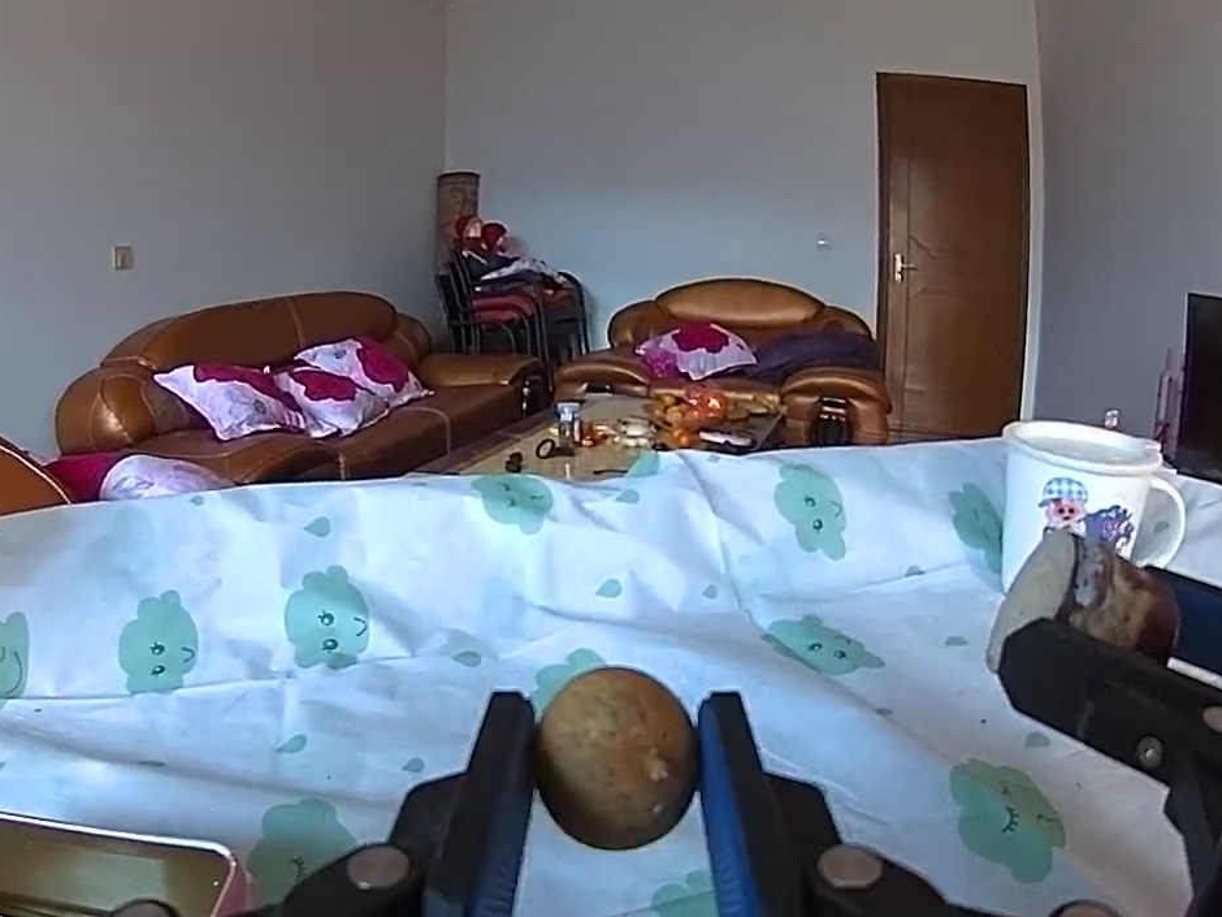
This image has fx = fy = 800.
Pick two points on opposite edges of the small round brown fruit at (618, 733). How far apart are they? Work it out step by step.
Actual span ≈ 2.7 cm
Edges: (609, 851), (624, 667)
Span in pixels = √((624 − 609)² + (851 − 667)²) = 185 px
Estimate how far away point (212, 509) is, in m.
0.401
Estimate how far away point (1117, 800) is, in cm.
24.4
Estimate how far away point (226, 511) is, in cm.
40.1
